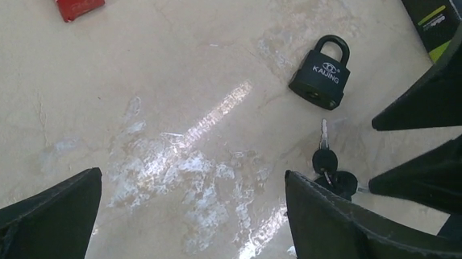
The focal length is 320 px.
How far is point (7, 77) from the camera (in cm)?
32.4
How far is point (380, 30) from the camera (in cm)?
39.7
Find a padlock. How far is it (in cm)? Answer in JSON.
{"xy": [319, 81], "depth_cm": 33.7}
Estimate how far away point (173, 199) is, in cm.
31.6
